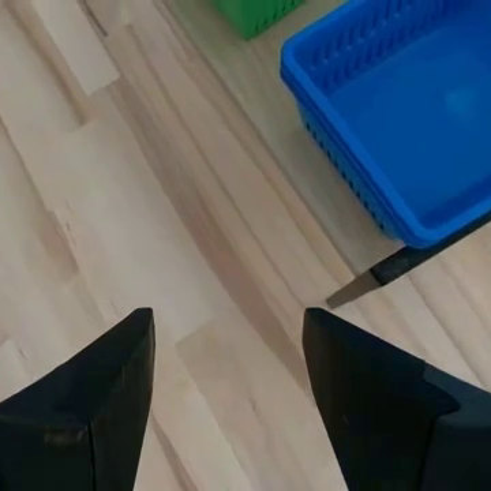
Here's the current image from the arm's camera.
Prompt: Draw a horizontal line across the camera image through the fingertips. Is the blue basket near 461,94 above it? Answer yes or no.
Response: yes

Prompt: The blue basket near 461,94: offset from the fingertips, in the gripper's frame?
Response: 0.139 m to the right, 0.050 m up, 0.165 m forward

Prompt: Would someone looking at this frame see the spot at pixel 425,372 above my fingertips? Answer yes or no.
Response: no

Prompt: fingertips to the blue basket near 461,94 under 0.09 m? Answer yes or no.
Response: no

